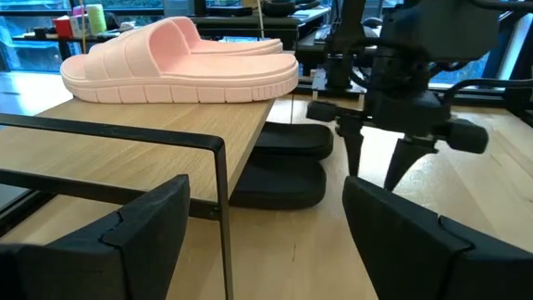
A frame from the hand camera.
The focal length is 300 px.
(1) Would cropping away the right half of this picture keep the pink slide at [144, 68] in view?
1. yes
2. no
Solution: 1. yes
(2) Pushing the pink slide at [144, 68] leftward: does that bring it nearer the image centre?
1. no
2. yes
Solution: 1. no
